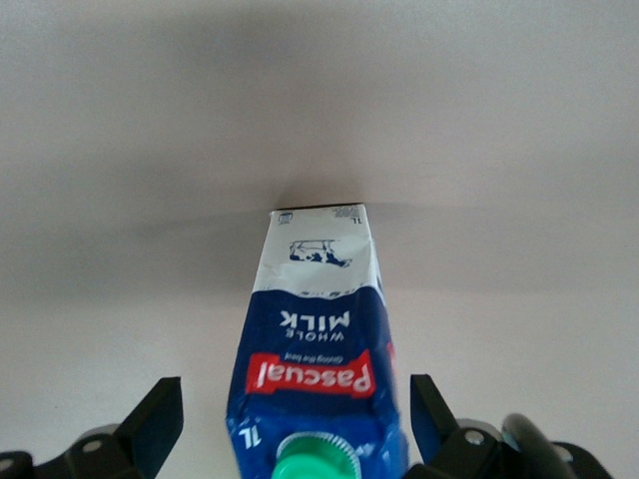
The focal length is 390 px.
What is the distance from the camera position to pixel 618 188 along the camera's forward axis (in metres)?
0.289

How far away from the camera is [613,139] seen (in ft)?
0.888

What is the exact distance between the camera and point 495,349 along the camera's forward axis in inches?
15.15

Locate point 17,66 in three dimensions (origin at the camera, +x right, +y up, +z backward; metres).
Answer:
(-0.206, 0.118, -0.259)

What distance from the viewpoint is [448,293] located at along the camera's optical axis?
34.9 centimetres

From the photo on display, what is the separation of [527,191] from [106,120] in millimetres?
317

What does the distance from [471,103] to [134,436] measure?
26.4 cm

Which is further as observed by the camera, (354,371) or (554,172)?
(554,172)

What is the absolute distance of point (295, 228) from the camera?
0.283m

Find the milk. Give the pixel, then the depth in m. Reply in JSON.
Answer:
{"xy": [318, 330], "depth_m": 0.196}

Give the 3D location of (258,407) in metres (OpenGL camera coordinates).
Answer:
(-0.027, -0.070, -0.162)

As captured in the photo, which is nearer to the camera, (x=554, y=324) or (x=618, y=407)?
(x=554, y=324)

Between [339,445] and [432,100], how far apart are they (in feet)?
0.717

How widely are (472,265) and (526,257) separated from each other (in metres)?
0.045

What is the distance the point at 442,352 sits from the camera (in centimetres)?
38.9

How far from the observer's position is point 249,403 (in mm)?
164

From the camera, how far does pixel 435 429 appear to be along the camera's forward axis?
11.5 cm

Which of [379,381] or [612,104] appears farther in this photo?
[612,104]
